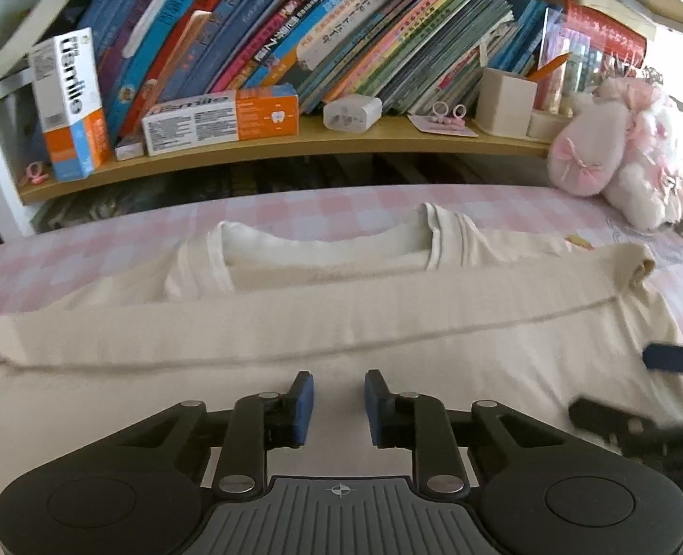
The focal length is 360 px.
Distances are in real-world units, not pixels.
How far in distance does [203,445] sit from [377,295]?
133 mm

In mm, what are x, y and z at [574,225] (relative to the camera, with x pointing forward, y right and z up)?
(295, 229, 54)

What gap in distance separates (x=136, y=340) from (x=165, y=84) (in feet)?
0.886

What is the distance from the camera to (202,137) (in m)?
0.289

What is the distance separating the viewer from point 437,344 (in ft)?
0.578

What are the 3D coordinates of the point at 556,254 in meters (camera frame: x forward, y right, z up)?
(0.240, 0.166, 0.020)

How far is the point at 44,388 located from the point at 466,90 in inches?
18.55

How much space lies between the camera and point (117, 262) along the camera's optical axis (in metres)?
0.236

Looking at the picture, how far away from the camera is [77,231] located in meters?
0.267

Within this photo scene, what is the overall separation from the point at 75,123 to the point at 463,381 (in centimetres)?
35.8

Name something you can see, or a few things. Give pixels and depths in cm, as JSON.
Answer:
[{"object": "wooden shelf", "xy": [294, 141], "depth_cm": 30.4}, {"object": "cream T-shirt", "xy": [322, 318], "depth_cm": 18.0}]

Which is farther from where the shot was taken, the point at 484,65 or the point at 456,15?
the point at 484,65

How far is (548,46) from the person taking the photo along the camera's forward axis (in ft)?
1.008

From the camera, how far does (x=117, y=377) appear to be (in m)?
0.156

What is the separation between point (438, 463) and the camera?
0.210 feet

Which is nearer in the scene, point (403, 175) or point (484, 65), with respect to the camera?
point (484, 65)

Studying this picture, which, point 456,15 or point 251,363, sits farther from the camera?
point 456,15

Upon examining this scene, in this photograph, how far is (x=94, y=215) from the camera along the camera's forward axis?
12.79 inches
